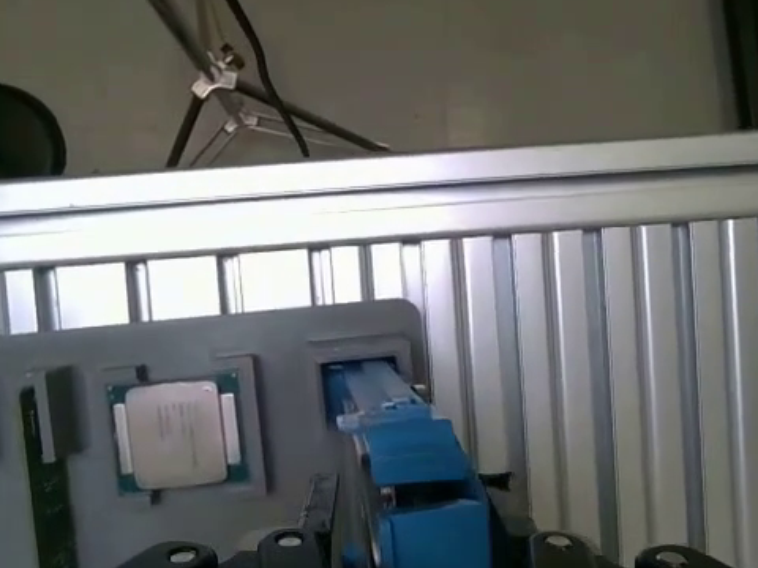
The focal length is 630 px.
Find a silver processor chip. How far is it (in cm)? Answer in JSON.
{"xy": [176, 420], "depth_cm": 25.0}
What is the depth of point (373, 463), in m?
0.120
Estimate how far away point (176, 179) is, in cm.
27.0
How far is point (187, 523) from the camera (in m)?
0.263
